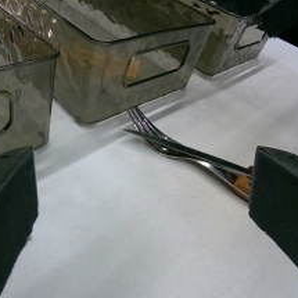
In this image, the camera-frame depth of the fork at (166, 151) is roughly 10in.
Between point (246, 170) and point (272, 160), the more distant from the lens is point (246, 170).
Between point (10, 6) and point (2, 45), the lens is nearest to point (2, 45).
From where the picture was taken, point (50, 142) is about 9in away.
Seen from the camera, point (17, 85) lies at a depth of 6in.
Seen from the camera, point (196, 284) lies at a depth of 7in.
